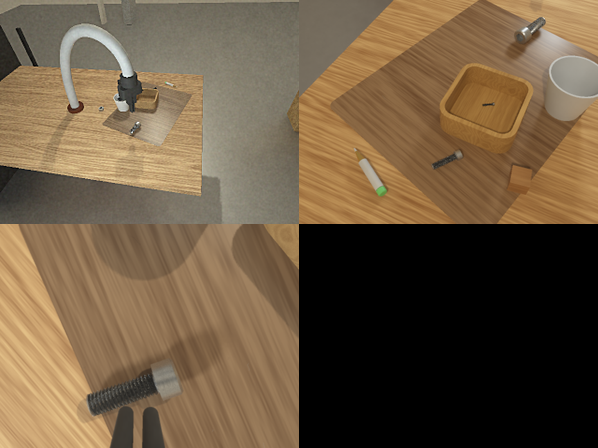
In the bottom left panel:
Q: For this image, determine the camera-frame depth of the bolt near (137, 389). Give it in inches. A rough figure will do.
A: 9 inches
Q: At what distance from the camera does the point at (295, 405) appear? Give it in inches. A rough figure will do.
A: 9 inches
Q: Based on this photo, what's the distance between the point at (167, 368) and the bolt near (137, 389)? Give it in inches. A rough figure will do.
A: 1 inch
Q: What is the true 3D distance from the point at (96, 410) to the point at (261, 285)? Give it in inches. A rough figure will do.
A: 7 inches
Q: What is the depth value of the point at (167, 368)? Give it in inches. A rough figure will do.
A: 8 inches
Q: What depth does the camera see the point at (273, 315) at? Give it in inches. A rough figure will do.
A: 9 inches
